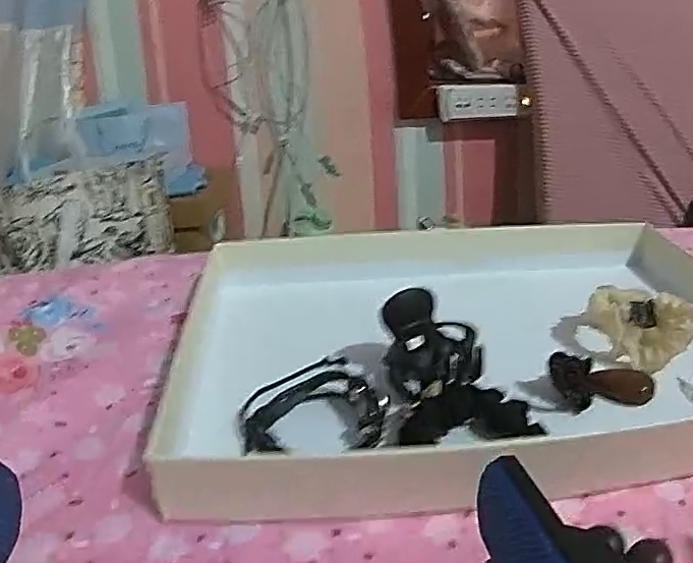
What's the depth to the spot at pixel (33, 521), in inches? 8.7 inches
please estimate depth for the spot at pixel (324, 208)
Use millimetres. 1150 millimetres
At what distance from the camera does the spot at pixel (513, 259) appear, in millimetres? 451 millimetres
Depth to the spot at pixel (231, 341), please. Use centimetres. 36.7 centimetres
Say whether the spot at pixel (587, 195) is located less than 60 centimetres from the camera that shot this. no
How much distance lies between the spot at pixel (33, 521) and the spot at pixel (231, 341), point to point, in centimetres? 17.0 centimetres
